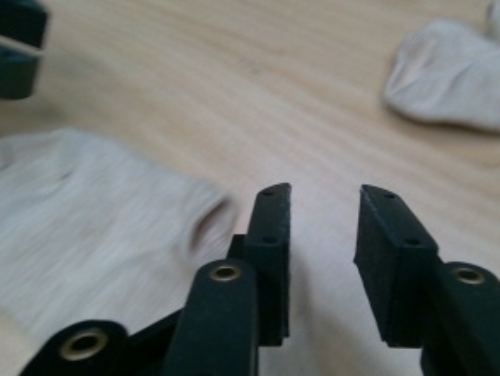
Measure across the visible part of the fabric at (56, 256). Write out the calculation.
Actual size ~ 8.0 cm
Edges: (10, 315), (137, 155)
Size in pixels = sqrt((137 - 10)**2 + (315 - 155)**2) = 204 px
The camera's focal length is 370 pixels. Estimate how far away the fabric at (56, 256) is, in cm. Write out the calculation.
Distance = focal length * actual size / size in pixels = 370 * 8.0 / 204 = 14.5 cm
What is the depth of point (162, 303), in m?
0.135
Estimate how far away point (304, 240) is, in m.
0.147
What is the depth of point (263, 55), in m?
0.213
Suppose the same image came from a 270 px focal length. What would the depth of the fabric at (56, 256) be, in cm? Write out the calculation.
Distance = focal length * actual size / size in pixels = 270 * 8.0 / 204 = 10.6 cm
